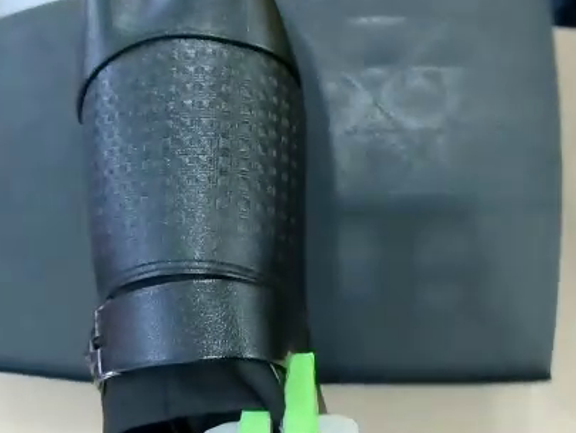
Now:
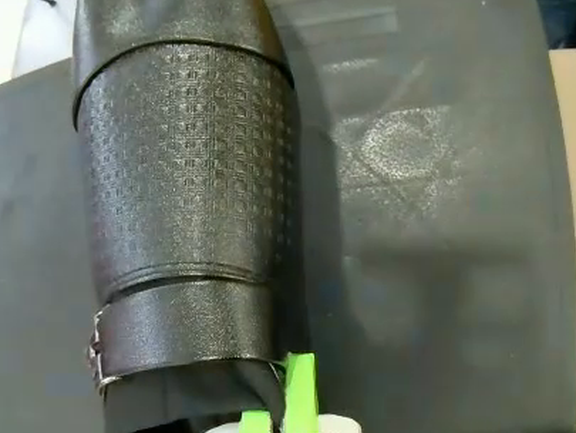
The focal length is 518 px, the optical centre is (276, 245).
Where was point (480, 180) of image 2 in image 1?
[483, 136]
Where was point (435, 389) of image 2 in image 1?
[429, 317]
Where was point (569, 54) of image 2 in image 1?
[571, 32]
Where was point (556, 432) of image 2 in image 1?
[532, 366]
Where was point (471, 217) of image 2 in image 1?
[473, 167]
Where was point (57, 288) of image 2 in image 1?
[78, 205]
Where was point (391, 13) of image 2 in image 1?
out of view
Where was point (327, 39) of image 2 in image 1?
out of view
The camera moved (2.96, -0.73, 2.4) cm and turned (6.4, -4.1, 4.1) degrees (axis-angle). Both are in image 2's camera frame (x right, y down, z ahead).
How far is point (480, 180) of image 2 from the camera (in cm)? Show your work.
Match in image 1: (483, 136)
Lens distortion: too large to triangulate
Depth by eye ≈ 23.2 cm
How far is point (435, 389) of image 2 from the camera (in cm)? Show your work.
Match in image 1: (429, 317)
Lens distortion: too large to triangulate
Depth by eye ≈ 24.1 cm
